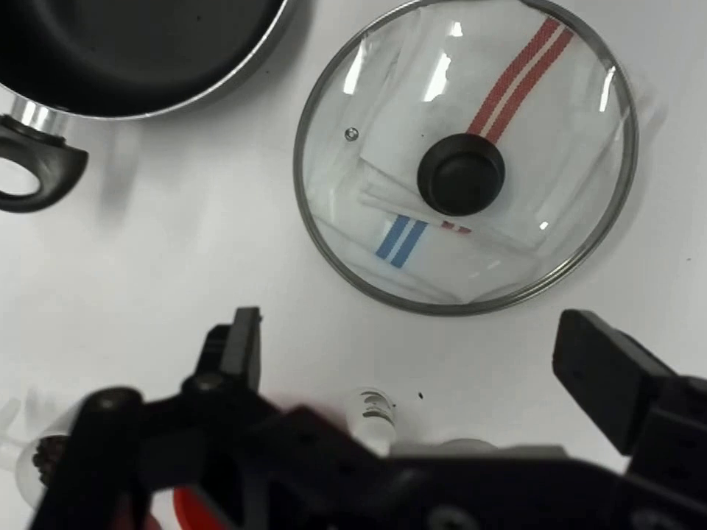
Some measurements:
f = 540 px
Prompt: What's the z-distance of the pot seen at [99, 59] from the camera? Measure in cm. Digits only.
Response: 43.4

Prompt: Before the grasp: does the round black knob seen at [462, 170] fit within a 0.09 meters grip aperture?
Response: Yes.

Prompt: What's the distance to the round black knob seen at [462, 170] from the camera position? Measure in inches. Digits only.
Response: 15.1

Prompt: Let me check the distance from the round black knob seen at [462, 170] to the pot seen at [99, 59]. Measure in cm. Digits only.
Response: 29.7

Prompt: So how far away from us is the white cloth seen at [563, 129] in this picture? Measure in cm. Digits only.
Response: 41.2

